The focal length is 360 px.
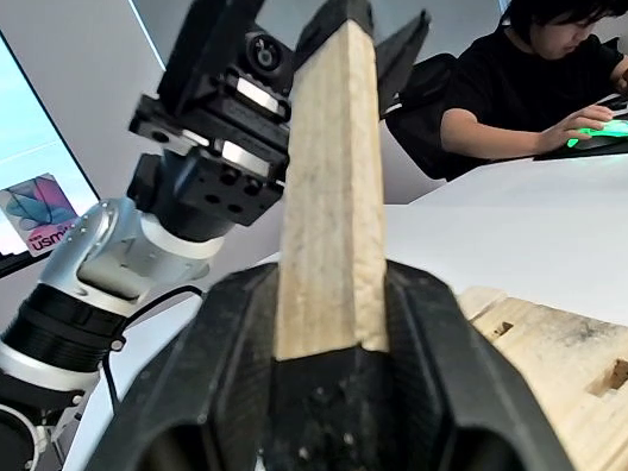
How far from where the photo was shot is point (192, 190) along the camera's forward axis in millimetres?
182

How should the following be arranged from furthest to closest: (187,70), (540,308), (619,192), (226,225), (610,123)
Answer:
1. (610,123)
2. (619,192)
3. (540,308)
4. (226,225)
5. (187,70)

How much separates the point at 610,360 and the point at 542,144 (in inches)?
27.50

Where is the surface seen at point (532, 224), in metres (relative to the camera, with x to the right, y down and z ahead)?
(0.301, -0.015, 0.500)

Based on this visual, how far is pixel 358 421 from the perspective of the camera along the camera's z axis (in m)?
0.066

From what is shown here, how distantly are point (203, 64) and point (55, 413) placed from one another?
22.9cm

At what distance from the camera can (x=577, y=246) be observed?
405 millimetres

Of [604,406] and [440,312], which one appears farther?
[604,406]

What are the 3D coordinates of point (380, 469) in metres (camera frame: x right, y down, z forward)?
(0.012, 0.043, 0.063)

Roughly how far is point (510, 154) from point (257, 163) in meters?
0.843

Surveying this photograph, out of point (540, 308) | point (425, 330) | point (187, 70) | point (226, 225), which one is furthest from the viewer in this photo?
point (540, 308)

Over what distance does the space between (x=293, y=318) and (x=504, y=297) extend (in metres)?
0.305

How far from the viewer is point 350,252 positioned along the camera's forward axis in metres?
0.085

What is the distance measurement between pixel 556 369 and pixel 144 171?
0.282m

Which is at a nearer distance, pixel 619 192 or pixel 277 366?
pixel 277 366

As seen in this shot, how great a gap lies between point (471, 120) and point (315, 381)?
102.7 centimetres

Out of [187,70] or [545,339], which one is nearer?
[187,70]

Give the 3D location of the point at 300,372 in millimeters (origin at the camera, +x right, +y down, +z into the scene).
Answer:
(-3, 30, 77)

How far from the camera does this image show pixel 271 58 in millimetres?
196

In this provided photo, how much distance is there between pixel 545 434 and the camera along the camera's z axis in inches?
1.99

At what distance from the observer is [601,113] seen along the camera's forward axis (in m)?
0.702

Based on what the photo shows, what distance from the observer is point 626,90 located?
0.965 m

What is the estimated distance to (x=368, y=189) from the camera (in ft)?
0.317
